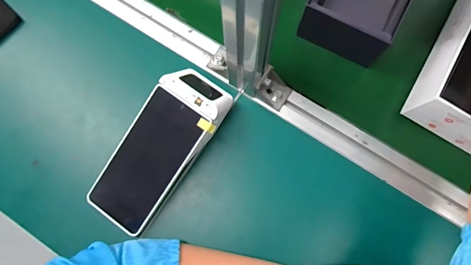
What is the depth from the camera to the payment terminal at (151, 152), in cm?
42.1
